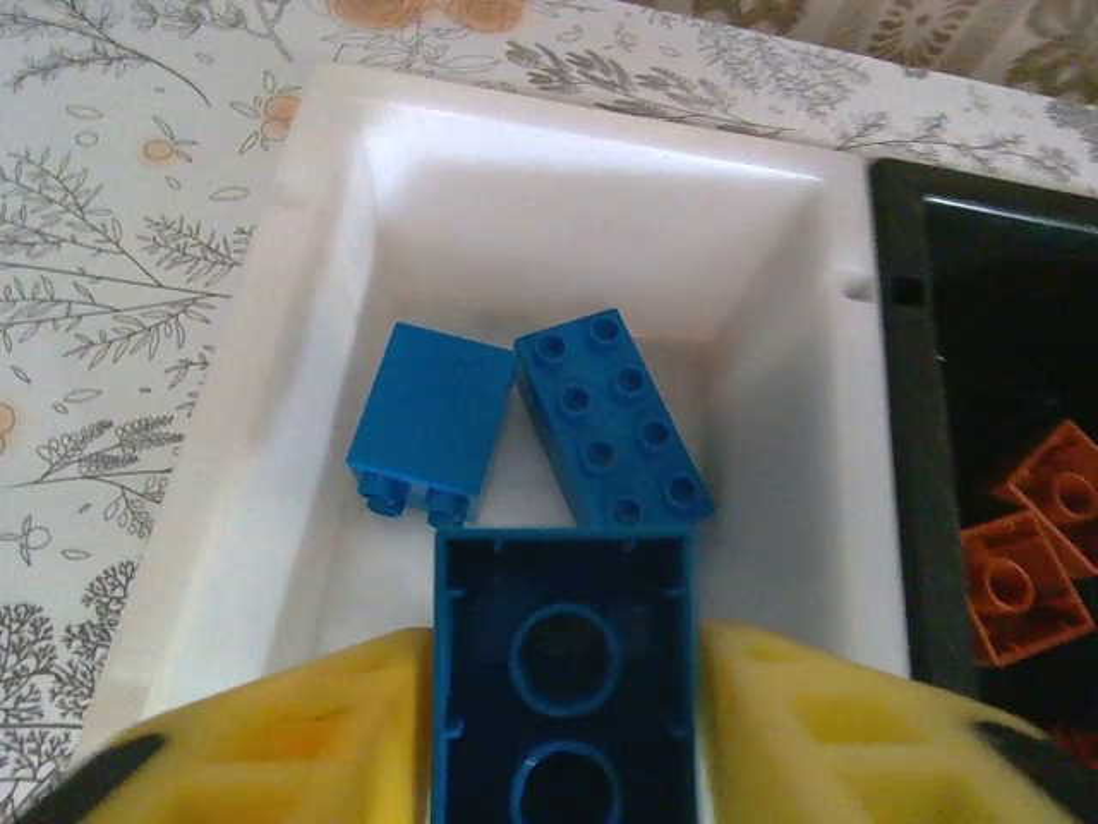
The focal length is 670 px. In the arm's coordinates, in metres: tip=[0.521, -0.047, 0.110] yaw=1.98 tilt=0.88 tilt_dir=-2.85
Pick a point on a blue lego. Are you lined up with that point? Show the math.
Blue lego: at (563, 678)
Spot straight below the gripper: (567, 657)
Gap right in the image: about -0.003 m
Gap up in the image: about -0.003 m
Image right, in the arm's axes = (cos(yaw), sin(yaw)) = (cos(1.98), sin(1.98)) = (-0.398, 0.917)
Image up, in the arm's axes = (-sin(yaw), cos(yaw)) = (-0.917, -0.398)
Move = gap right * image right + gap up * image up = -0.003 * (-0.398, 0.917) + (-0.003) * (-0.917, -0.398) = (0.004, -0.002) m
Goal = tip + move = (0.521, -0.047) + (0.004, -0.002) = (0.525, -0.049) m
Distance to move = sqrt(0.004^2 + (-0.002)^2) = 0.004 m
Lined up (within 0.02 m)? 0.004 < 0.02, so yes
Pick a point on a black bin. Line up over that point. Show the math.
Black bin: at (908, 430)
Spot straight below the gripper: (567, 657)
Gap right in the image: about 0.064 m
Gap up in the image: about 0.040 m
Image right, in the arm's axes = (cos(yaw), sin(yaw)) = (cos(1.98), sin(1.98)) = (-0.398, 0.917)
Image up, in the arm's axes = (-sin(yaw), cos(yaw)) = (-0.917, -0.398)
Move = gap right * image right + gap up * image up = 0.064 * (-0.398, 0.917) + 0.040 * (-0.917, -0.398) = (-0.062, 0.043) m
Goal = tip + move = (0.521, -0.047) + (-0.062, 0.043) = (0.459, -0.004) m
Distance to move = sqrt((-0.062)^2 + 0.043^2) = 0.075 m
Lined up to begin with (within 0.02 m)? 0.075 >= 0.02, so no
